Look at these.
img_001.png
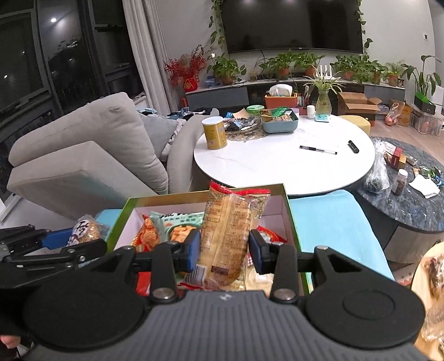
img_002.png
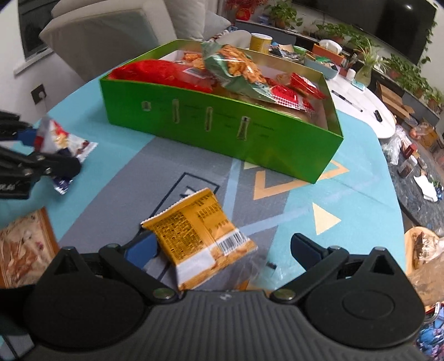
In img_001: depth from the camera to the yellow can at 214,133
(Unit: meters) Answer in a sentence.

It's roughly 0.785 m from the lens.

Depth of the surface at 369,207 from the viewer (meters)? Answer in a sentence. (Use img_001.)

The surface at 369,207 sits about 0.562 m away.

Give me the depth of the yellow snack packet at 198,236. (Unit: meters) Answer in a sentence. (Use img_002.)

It's about 0.152 m away.

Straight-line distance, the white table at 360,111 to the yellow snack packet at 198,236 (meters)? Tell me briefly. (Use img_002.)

0.757 m or so.

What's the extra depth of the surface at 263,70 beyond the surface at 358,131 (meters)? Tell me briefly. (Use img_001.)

Around 1.238 m, I think.

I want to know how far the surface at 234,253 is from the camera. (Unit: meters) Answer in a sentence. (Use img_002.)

That's 0.153 m.

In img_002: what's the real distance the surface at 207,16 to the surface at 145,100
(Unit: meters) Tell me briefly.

Somewhere around 0.631 m.

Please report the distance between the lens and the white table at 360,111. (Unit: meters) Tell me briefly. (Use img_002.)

Around 0.604 m.

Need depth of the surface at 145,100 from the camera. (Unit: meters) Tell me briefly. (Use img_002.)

0.199 m, roughly.

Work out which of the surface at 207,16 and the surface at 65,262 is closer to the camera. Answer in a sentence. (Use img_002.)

The surface at 65,262 is nearer.

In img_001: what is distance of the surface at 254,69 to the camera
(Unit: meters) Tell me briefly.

Maybe 2.030 m.

